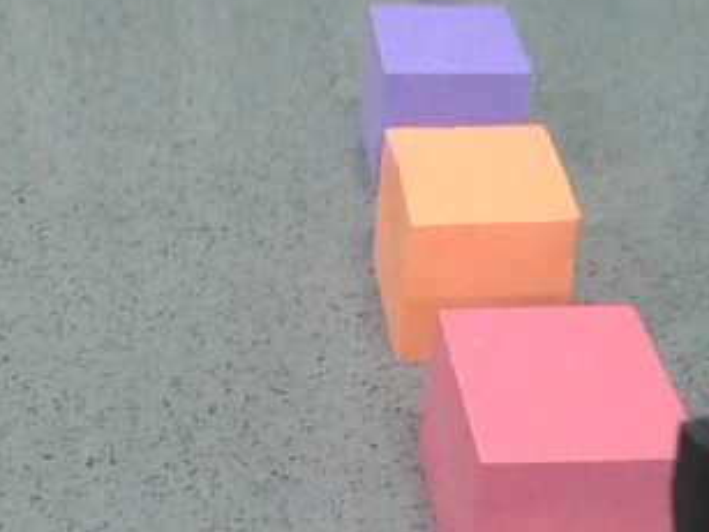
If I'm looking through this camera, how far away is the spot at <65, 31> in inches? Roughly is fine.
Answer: 23
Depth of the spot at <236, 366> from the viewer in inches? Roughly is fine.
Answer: 16
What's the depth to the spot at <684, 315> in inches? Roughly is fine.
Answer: 17
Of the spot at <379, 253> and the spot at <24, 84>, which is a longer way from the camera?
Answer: spot at <24, 84>
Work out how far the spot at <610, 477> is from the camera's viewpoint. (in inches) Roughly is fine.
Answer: 12
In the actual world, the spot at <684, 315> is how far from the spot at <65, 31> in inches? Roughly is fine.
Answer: 14
